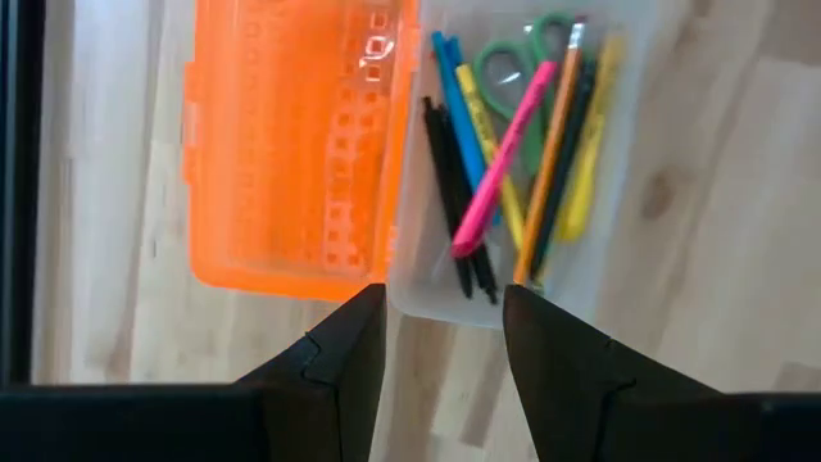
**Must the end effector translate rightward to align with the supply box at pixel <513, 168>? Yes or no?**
yes

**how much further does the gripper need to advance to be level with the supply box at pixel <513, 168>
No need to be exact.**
7 in

